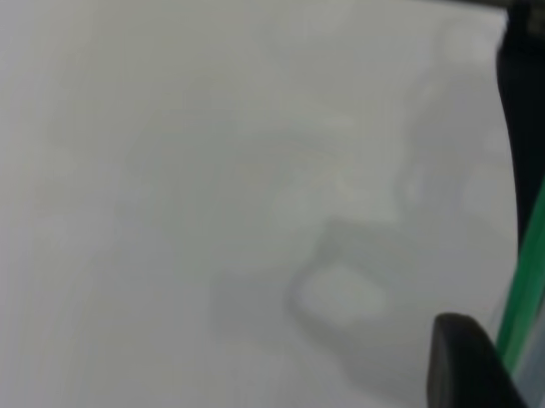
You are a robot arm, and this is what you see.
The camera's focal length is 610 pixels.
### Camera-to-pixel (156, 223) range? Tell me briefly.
Estimated at 32.0cm.

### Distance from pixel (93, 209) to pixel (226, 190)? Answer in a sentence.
I get 7.1cm.

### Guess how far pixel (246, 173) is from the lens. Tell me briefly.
Looks like 32.5cm.

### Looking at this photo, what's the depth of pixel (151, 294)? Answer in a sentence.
Pixel (151, 294) sits about 30.3cm away.

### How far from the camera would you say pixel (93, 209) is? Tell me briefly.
Looks like 32.9cm.

